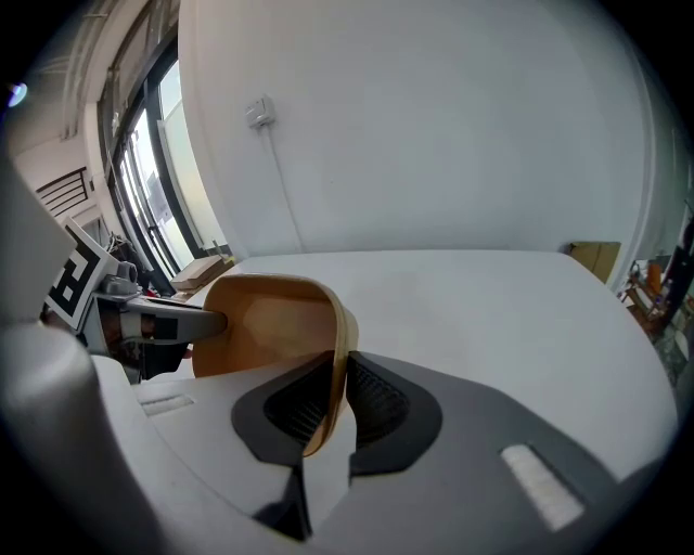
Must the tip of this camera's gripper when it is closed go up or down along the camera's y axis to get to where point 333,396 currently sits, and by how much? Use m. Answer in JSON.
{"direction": "down", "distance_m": 0.024}

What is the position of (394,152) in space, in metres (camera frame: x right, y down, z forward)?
(0.128, -0.322, 0.367)

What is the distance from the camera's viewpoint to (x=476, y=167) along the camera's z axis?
328 millimetres

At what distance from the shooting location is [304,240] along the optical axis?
1.877 ft

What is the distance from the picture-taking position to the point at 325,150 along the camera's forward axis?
39.8 centimetres

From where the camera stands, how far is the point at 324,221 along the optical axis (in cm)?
52.1

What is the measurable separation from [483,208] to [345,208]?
0.416 metres

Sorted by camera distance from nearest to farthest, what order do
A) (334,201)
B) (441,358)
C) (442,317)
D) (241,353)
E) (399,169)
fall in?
(241,353)
(441,358)
(442,317)
(399,169)
(334,201)

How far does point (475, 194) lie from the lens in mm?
366

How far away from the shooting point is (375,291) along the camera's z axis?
0.324 m

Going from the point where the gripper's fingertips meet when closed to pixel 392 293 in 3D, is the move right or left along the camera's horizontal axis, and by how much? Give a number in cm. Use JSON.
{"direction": "right", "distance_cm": 9.6}

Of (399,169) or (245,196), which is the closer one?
(399,169)

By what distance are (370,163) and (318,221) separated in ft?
0.792

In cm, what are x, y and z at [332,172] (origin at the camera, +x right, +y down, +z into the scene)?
(-3.9, -29.4, 43.2)

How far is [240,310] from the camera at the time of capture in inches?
6.52

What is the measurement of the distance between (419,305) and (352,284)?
146 millimetres

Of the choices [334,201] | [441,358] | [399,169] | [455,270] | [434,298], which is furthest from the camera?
[334,201]

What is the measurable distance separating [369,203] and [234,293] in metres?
0.422

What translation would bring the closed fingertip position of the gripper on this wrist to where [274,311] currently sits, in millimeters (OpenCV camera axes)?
(-65, -15, 51)

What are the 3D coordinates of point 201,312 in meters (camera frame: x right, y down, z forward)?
(-0.149, 0.040, 0.134)

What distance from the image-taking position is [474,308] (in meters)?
0.228

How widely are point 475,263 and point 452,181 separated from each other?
23.7 centimetres

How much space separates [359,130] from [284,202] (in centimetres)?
31.9

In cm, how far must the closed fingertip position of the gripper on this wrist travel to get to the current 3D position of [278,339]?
7.5

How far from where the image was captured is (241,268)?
0.582 metres

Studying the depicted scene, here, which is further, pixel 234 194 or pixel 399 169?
pixel 234 194

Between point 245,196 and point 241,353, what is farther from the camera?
point 245,196
